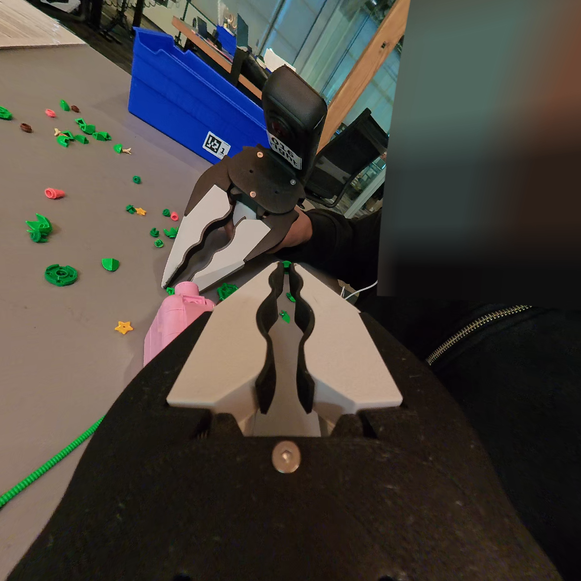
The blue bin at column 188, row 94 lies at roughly 14.5 in from the camera.
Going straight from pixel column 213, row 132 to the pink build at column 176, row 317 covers 15.5 in.
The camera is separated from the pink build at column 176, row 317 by 5.6 in.
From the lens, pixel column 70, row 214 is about 8.0 in away.
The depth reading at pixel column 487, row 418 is 7.2 in.
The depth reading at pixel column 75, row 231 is 7.7 in.
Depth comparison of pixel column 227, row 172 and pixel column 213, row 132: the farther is pixel column 213, row 132.
